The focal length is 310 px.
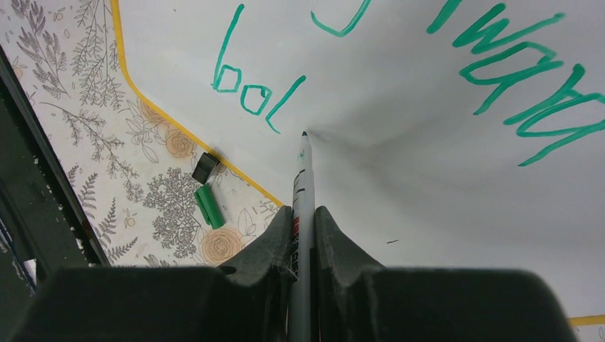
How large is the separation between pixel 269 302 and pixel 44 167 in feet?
1.11

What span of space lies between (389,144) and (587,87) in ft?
0.26

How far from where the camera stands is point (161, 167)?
0.29m

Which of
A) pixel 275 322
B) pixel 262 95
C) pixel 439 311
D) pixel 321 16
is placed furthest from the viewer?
pixel 262 95

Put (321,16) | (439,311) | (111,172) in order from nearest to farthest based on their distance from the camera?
(439,311), (321,16), (111,172)

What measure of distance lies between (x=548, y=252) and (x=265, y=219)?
209 millimetres

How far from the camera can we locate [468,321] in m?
0.03

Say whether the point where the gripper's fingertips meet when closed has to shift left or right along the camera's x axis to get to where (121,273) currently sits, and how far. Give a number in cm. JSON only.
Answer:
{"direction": "left", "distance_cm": 2.0}

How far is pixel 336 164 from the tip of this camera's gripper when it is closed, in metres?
0.06

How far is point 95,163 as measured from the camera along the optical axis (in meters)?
0.29

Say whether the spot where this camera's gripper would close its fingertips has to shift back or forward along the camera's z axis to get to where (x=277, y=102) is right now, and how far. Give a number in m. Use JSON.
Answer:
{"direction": "forward", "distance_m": 0.037}

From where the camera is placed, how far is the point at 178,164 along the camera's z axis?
288mm

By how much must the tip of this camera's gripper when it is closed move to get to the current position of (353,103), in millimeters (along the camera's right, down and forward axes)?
(26, -55, 10)

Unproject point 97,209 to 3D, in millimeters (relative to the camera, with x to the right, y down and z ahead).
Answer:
(-200, 33, 294)

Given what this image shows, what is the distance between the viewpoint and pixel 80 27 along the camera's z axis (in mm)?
281

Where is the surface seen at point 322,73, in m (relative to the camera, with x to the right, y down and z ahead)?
(0.009, -0.052, 0.158)

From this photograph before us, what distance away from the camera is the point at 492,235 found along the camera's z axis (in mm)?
166

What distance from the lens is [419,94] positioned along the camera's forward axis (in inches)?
5.46

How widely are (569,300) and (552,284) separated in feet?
0.04

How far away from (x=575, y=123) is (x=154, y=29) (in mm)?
230

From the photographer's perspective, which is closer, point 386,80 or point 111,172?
point 386,80

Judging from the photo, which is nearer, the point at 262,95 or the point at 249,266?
the point at 249,266

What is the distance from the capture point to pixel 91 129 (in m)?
0.29

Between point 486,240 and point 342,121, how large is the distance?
0.342 feet

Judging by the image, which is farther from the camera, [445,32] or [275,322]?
[445,32]

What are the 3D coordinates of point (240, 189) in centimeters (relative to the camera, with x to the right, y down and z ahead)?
(-6.0, 1.4, 28.7)

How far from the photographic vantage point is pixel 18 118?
0.949 ft
